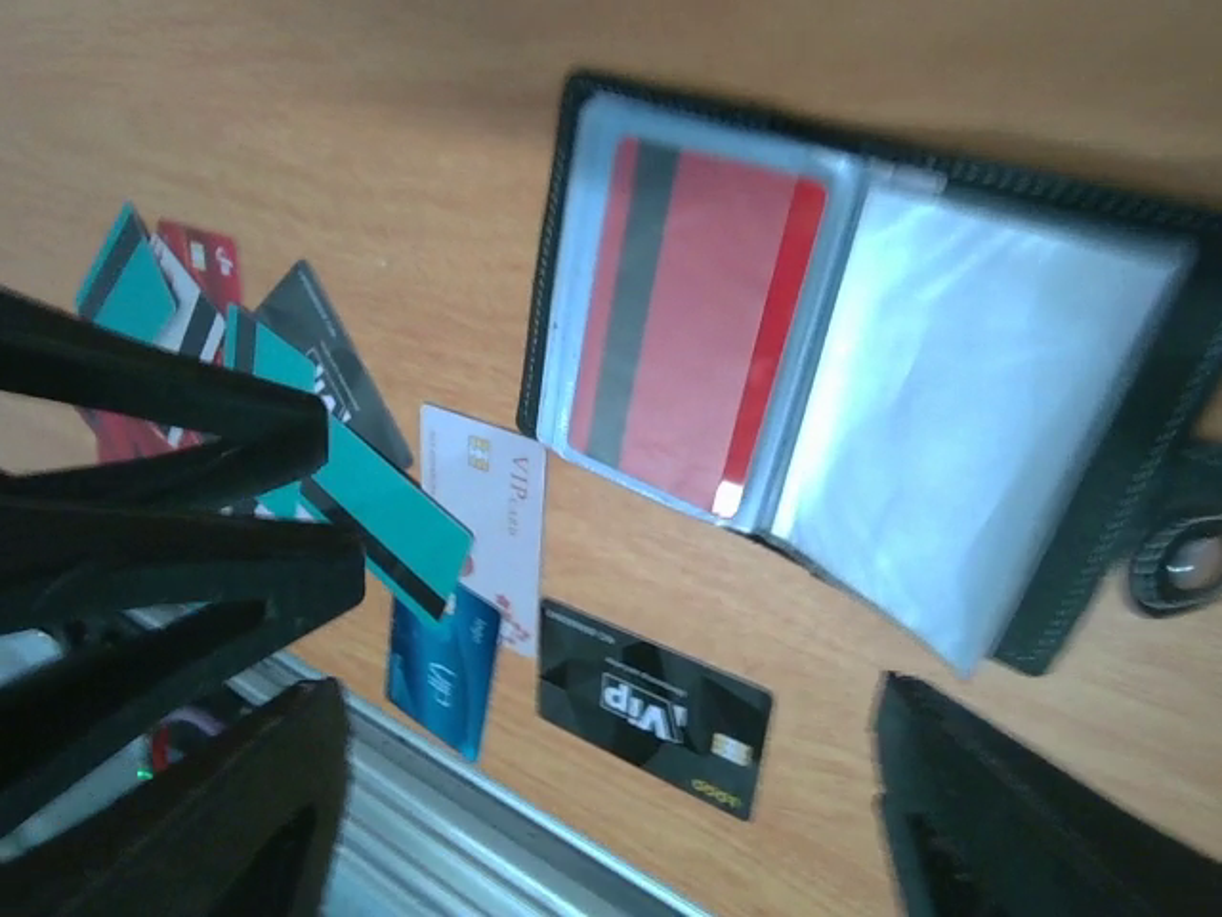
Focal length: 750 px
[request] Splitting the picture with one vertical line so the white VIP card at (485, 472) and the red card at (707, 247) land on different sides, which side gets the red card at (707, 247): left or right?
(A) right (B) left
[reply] A
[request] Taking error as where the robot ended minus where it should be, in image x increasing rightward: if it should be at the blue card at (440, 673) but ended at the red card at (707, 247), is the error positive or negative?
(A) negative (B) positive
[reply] B
